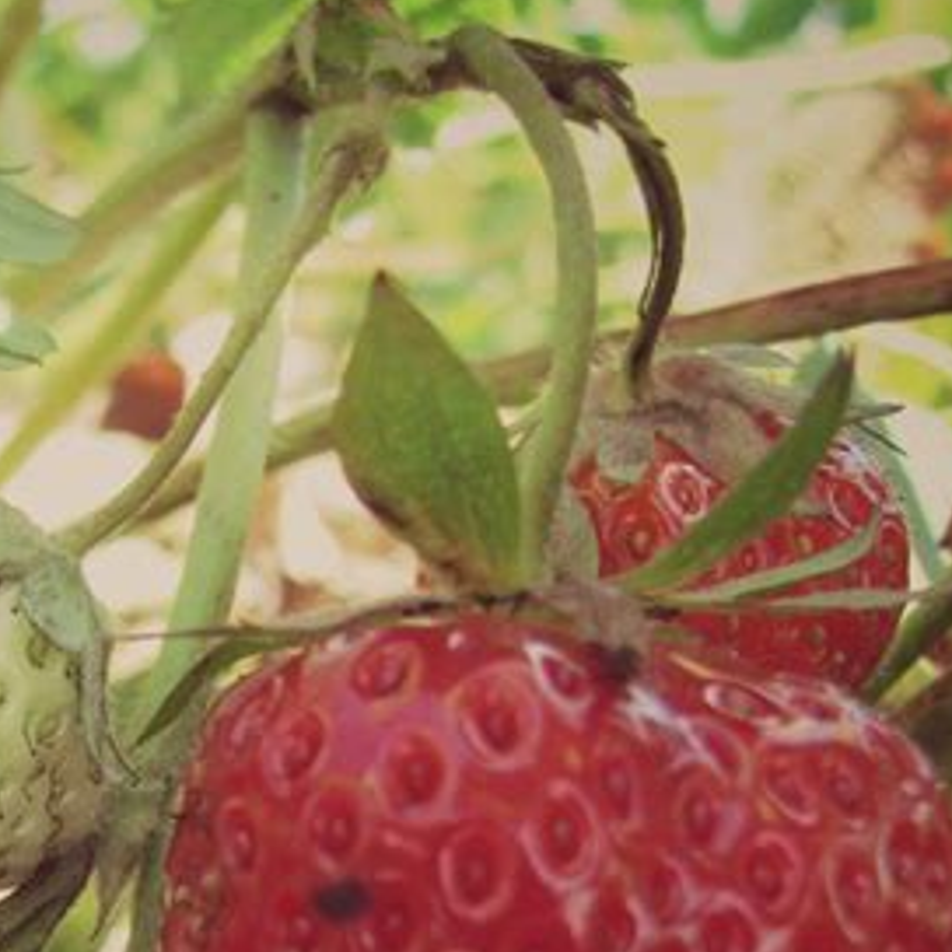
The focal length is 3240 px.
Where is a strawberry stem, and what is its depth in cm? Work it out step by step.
Position in the image: (565, 285)
Opposite edges: (502, 40), (544, 572)
Span in the image = sqrt((544 - 502)**2 + (572 - 40)**2) = 534 px
True span ~ 2.5 cm
Distance = focal length * true span / span in the image = 3240 * 2.5 / 534 = 15.2 cm
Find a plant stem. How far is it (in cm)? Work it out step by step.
Position in the image: (239, 390)
Opposite edges: (141, 726), (302, 124)
Span in the image = sqrt((302 - 141)**2 + (726 - 124)**2) = 623 px
True span ~ 3.4 cm
Distance = focal length * true span / span in the image = 3240 * 3.4 / 623 = 17.7 cm
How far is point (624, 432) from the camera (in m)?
0.166
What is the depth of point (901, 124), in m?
0.309
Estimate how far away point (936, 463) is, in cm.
21.7
